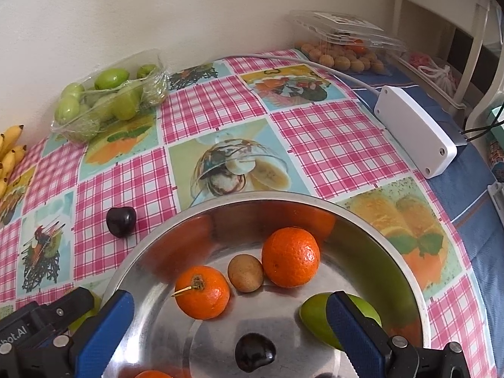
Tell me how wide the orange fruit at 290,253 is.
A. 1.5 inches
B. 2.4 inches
A. 1.5 inches
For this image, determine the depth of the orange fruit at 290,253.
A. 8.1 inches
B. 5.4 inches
B. 5.4 inches
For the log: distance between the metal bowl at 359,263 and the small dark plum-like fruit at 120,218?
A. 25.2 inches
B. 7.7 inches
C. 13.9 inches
B. 7.7 inches
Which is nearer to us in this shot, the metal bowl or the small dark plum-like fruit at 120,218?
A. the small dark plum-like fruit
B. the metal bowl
B. the metal bowl
